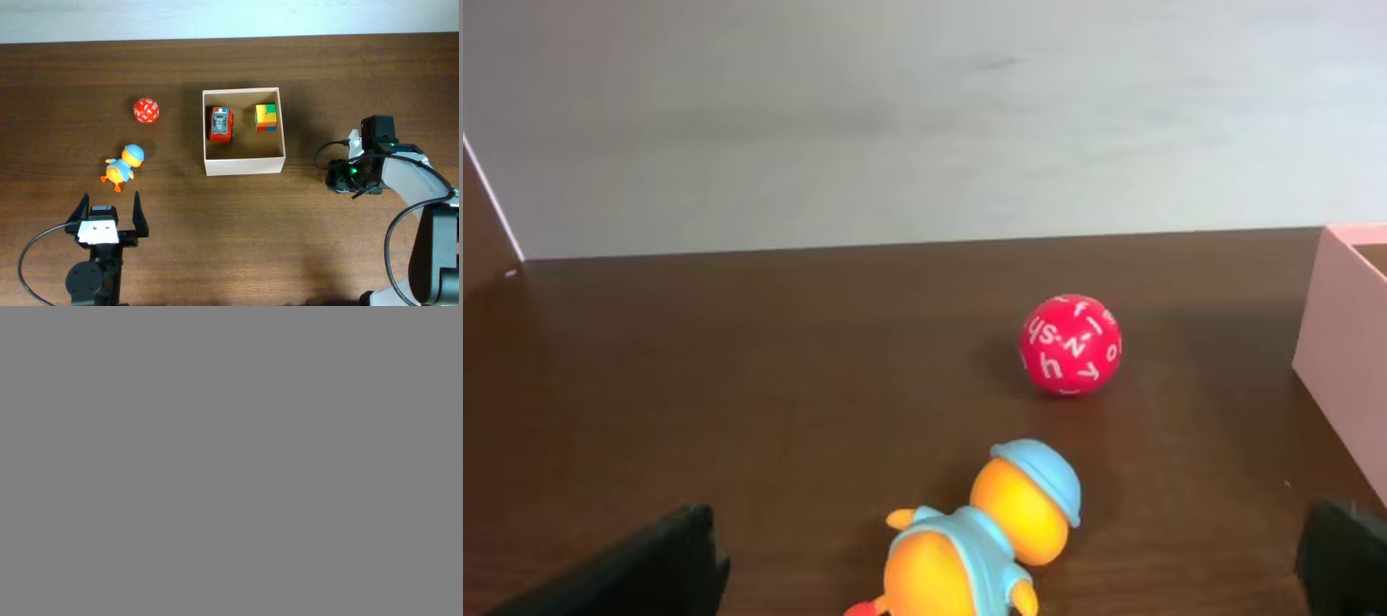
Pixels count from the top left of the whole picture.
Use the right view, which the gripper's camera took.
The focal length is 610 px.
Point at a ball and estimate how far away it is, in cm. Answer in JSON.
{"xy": [1069, 345], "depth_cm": 36.9}
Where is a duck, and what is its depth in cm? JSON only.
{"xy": [979, 544], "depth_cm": 25.4}
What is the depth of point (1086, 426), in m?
0.378
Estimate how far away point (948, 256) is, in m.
0.610
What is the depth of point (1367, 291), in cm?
31.9
